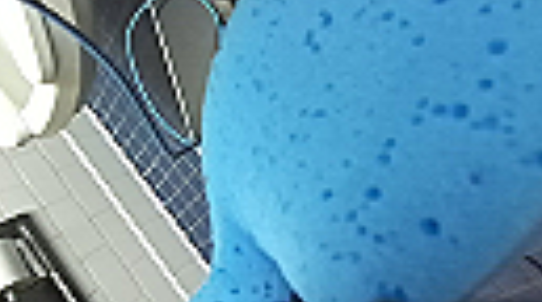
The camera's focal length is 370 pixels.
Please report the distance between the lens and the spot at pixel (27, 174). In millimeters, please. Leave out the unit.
909
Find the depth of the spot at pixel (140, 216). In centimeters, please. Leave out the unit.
100.5
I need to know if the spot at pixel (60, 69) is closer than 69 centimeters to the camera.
Yes.
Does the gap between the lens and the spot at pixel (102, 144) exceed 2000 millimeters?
No.
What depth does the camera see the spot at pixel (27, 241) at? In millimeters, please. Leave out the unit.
832
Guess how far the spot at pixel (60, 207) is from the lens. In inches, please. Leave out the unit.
35.9
